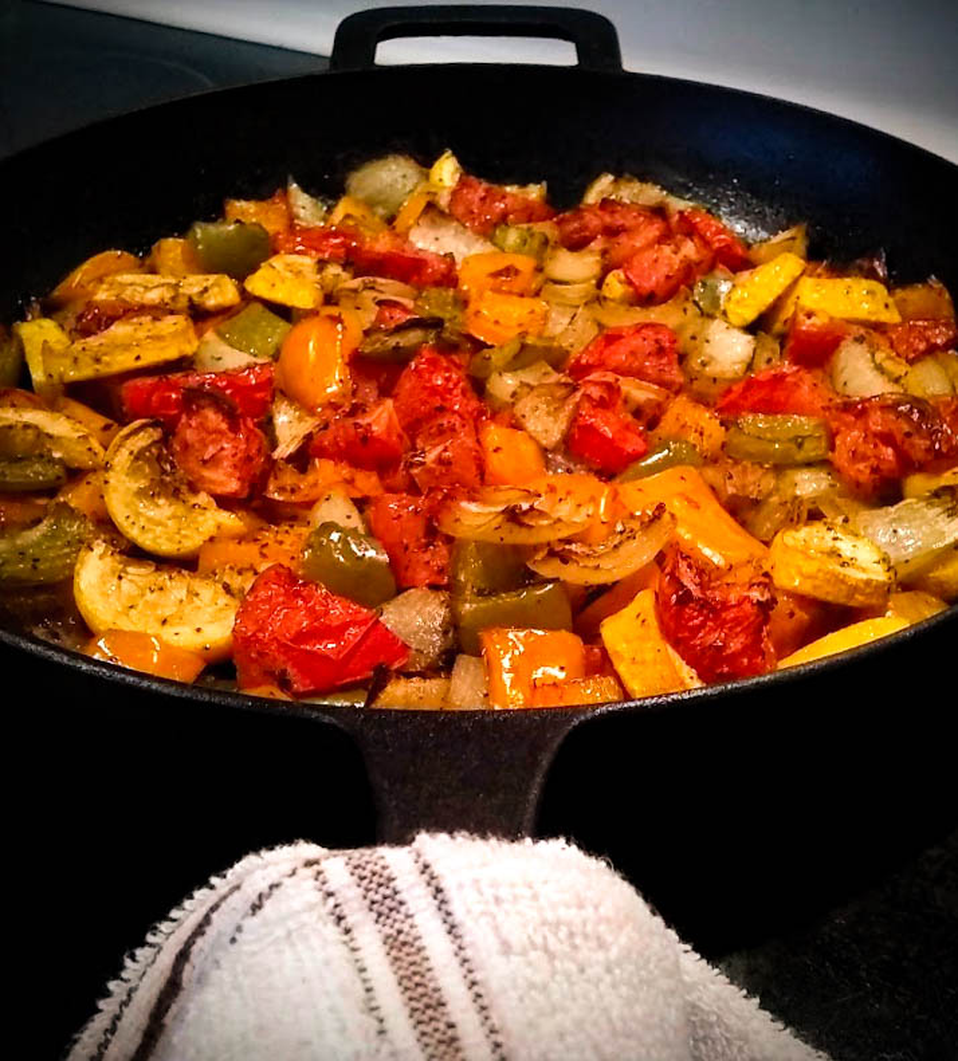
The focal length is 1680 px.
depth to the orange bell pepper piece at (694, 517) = 491 millimeters.
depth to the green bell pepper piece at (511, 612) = 460 millimeters.
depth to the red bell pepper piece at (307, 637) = 450 millimeters.
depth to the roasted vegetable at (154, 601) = 473 millimeters.
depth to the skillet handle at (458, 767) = 369 millimeters.
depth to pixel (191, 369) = 568 millimeters.
